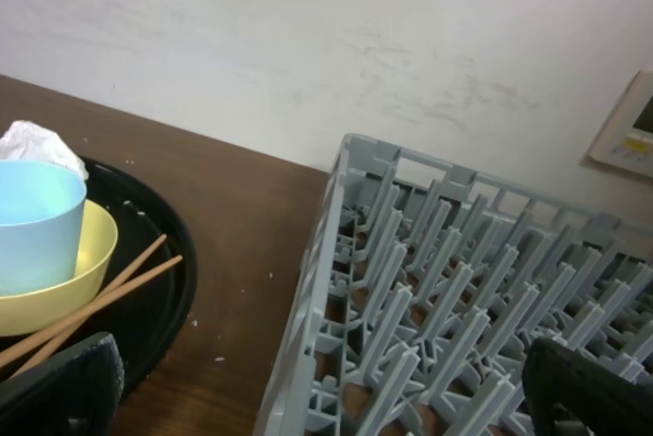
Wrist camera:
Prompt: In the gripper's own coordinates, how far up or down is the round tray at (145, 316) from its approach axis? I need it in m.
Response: down by 0.129

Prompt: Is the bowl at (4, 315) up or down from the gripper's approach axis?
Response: down

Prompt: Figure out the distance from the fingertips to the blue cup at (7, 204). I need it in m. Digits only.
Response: 0.270

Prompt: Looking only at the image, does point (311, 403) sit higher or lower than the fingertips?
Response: Lower.

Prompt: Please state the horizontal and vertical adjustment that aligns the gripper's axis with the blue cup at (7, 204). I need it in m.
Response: left by 0.204 and down by 0.040

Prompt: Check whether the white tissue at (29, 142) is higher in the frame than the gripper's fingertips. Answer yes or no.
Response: Yes.

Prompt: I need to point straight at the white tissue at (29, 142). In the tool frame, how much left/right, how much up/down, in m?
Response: left by 0.270 and down by 0.035

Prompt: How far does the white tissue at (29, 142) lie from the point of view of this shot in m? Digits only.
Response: 0.384

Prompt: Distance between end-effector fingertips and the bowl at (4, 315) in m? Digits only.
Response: 0.233

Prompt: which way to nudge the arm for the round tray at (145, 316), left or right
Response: left

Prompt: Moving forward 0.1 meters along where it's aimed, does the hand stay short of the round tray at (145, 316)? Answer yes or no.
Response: Yes.

